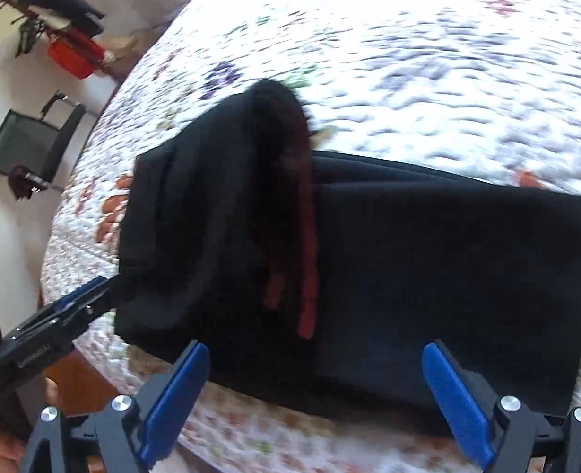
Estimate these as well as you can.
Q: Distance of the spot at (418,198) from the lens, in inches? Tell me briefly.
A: From the viewpoint of this photo, the spot at (418,198) is 5.6 inches away.
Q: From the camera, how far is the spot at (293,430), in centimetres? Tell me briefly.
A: Seen from the camera, the spot at (293,430) lies at a depth of 16.3 centimetres.
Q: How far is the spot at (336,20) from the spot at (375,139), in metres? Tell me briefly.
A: Going straight from the spot at (336,20) to the spot at (375,139) covers 0.223 metres.
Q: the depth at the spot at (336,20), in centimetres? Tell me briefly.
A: The spot at (336,20) lies at roughly 29.4 centimetres from the camera.
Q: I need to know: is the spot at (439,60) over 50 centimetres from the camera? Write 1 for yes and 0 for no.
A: 0
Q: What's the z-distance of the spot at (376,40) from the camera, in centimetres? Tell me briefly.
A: From the viewpoint of this photo, the spot at (376,40) is 24.3 centimetres away.
